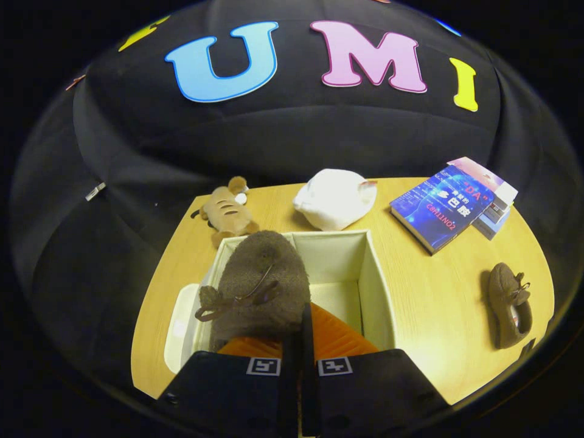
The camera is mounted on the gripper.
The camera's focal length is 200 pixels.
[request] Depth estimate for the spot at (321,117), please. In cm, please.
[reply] 51.0cm.
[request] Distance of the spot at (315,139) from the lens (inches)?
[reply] About 22.3in.
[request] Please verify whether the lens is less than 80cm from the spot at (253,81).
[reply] Yes
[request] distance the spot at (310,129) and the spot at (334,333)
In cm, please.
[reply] approx 58.9cm
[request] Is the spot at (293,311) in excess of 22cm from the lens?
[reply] No
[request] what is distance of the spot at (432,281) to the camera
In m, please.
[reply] About 0.301m.
